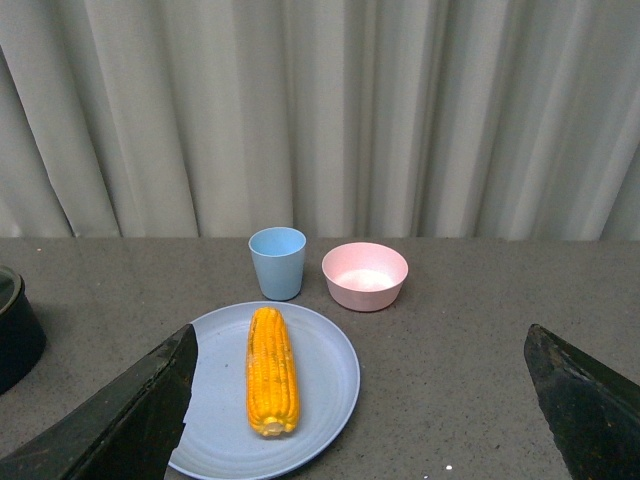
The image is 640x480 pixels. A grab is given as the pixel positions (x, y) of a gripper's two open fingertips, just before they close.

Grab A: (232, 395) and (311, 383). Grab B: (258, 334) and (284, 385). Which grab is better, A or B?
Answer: A

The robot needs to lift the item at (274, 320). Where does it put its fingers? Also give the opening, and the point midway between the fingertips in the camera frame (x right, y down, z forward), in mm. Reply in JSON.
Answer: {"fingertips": [[237, 374], [304, 366]], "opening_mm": 71, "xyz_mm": [-53, 134, 426]}

